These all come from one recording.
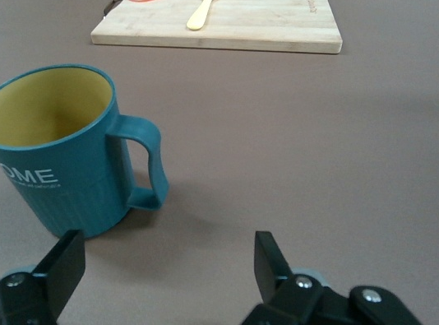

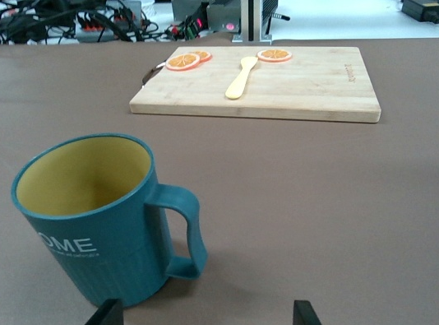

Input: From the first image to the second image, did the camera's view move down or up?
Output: up
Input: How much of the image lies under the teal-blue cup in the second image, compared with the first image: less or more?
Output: less
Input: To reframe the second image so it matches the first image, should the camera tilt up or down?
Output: down
